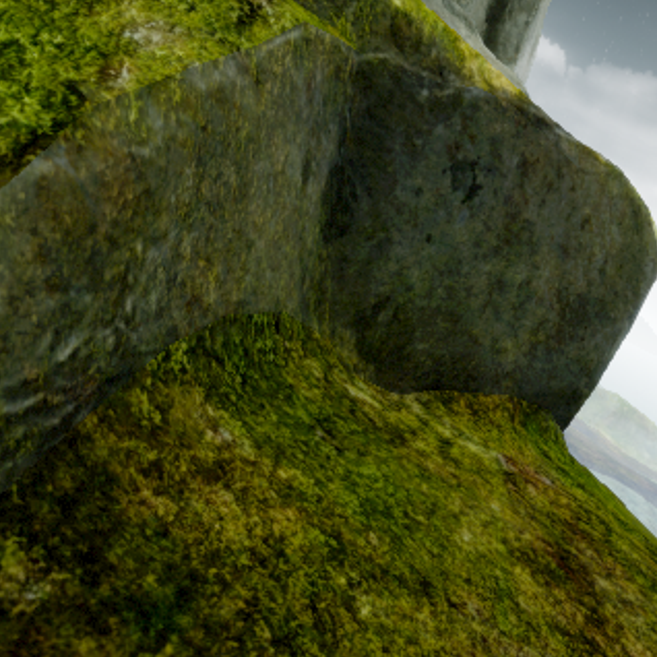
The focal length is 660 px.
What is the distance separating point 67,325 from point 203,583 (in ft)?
1.29

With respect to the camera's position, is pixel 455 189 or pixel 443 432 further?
pixel 455 189

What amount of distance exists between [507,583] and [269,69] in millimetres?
1179

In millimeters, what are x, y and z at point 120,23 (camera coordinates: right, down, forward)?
(-351, -522, 1127)

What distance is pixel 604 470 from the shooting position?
186 feet

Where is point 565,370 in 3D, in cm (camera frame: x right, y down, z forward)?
(95, 17, 260)

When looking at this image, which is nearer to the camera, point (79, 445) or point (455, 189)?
point (79, 445)

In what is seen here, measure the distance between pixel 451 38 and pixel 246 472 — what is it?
166 centimetres

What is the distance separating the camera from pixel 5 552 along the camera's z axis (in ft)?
2.64

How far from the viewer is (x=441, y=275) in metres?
2.25

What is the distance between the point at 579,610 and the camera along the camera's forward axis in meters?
1.45

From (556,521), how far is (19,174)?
165 cm

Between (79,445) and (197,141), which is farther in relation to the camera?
(197,141)

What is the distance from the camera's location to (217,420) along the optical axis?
4.03ft

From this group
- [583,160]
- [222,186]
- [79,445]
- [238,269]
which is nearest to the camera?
[79,445]

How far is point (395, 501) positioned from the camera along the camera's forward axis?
1.38m

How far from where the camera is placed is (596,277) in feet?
8.68

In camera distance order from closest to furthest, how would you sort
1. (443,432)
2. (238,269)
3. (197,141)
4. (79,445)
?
(79,445) < (197,141) < (238,269) < (443,432)

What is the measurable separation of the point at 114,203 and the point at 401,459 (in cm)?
94

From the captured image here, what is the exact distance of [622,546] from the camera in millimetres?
1989

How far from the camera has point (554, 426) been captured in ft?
8.66

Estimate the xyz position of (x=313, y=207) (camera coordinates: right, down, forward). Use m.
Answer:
(-0.04, -0.33, 1.80)

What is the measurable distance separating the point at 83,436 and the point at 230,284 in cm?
50
